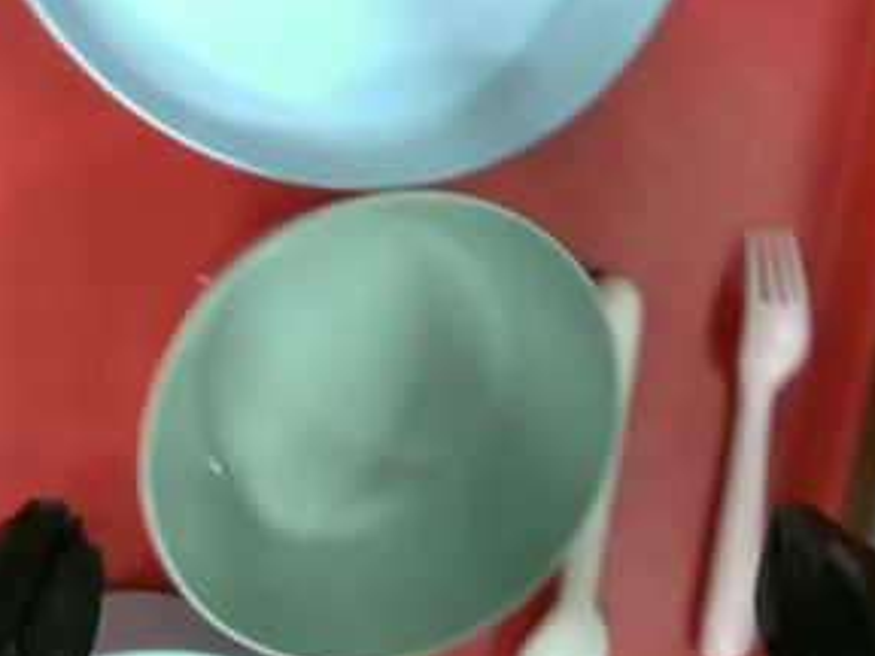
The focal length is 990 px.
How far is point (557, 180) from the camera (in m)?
0.287
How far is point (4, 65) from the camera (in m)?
0.228
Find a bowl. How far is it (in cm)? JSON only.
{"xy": [378, 457], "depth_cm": 28.2}
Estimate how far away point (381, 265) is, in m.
0.270
